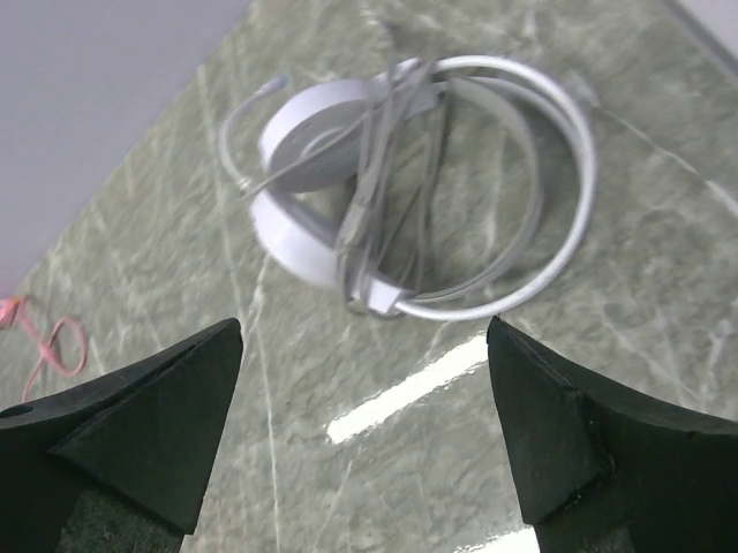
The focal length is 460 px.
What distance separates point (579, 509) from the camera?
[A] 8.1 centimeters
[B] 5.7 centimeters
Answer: A
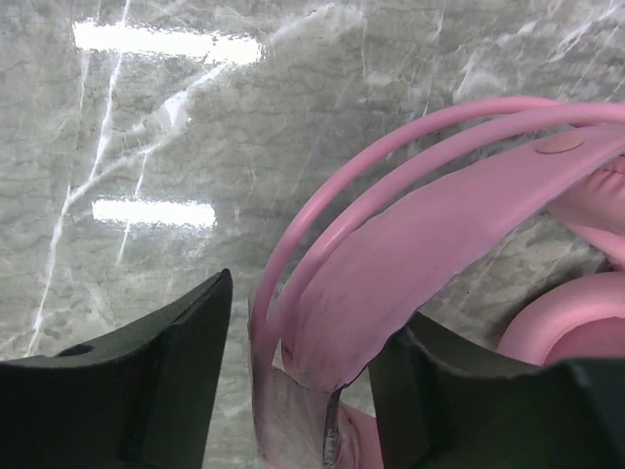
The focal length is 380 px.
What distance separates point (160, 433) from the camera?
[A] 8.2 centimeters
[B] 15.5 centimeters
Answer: A
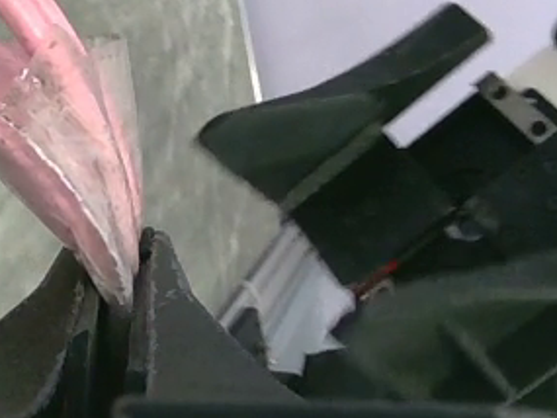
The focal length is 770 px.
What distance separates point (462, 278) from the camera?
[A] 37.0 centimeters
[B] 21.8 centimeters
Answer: B
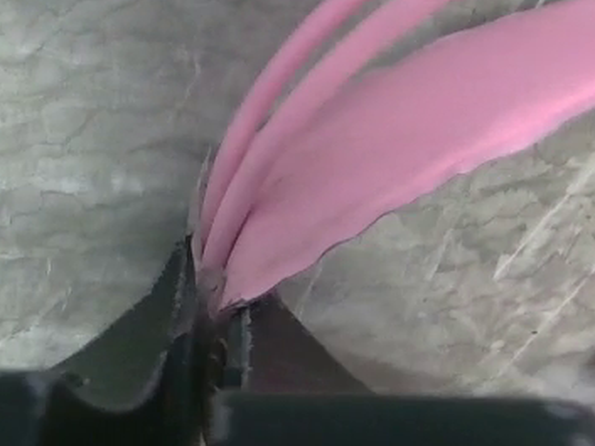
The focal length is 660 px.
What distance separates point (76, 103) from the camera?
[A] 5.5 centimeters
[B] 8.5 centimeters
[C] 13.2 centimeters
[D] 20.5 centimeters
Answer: C
